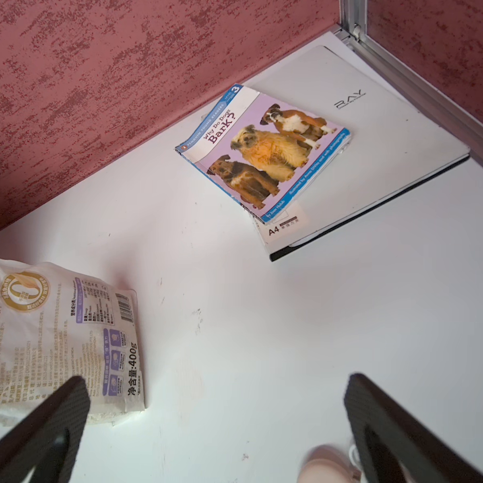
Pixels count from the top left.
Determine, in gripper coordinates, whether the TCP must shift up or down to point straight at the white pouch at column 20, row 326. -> down
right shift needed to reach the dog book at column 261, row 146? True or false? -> true
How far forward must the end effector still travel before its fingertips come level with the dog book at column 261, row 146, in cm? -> 34.1 cm
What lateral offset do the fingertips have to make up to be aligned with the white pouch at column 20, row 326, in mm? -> left 185 mm
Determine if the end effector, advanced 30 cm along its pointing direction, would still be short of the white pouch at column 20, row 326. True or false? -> false
